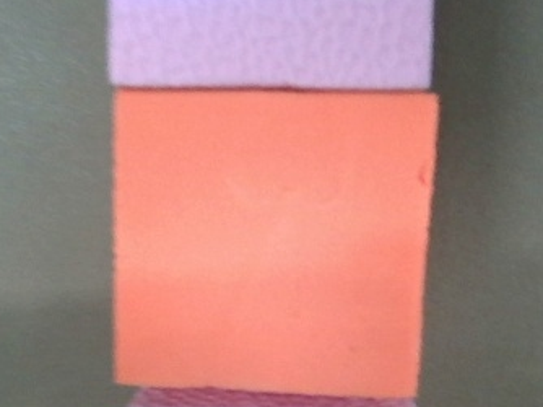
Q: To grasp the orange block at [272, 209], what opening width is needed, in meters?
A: approx. 0.060 m
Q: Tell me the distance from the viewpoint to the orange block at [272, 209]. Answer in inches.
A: approx. 4.7 in
